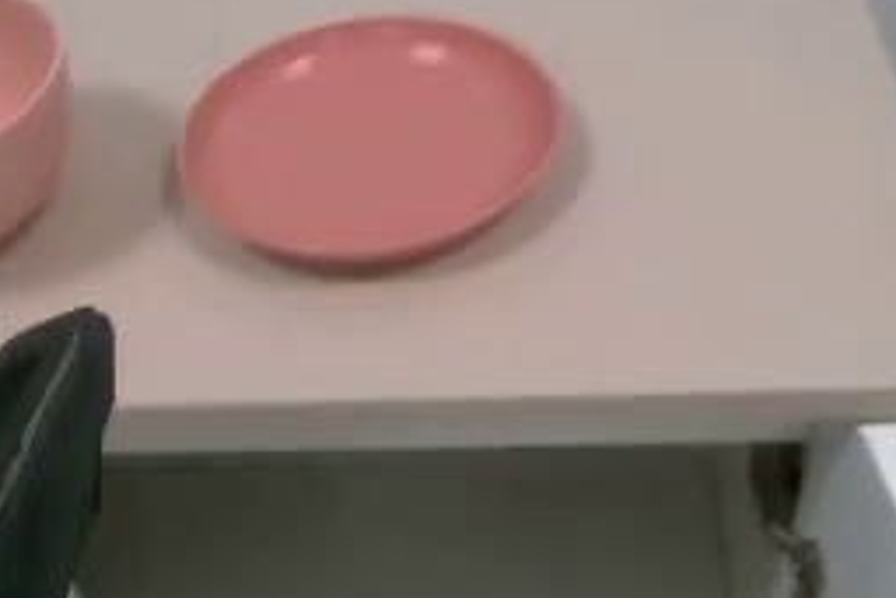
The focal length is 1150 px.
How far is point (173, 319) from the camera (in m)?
0.483
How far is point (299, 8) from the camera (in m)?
0.643
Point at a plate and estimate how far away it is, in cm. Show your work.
Position in the image: (369, 141)
Edges: (183, 141), (558, 141)
Apparent span = 558 - 183 = 375 px
Real span ≈ 17.2 cm
Depth = focal length · real span / apparent span = 1150 · 17.2 / 375 = 52.7 cm
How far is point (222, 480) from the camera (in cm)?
89.4
